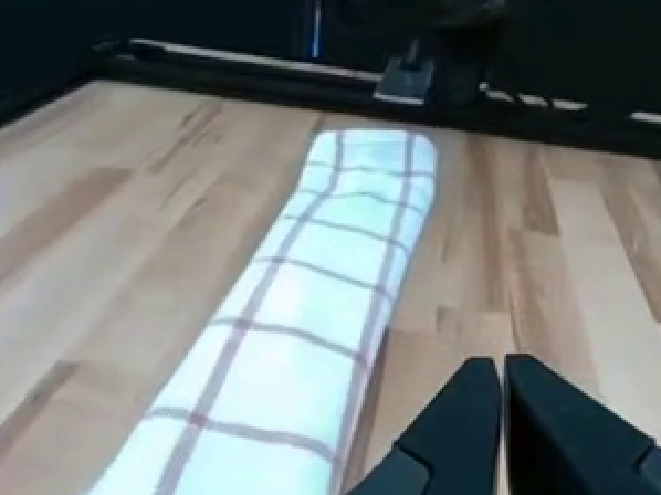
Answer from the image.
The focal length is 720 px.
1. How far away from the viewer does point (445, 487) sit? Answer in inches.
Approx. 2.5 in.
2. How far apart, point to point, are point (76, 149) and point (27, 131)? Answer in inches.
Approx. 2.2 in.
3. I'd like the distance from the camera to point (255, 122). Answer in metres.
Approx. 0.687 m.
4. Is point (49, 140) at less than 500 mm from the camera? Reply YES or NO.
NO.
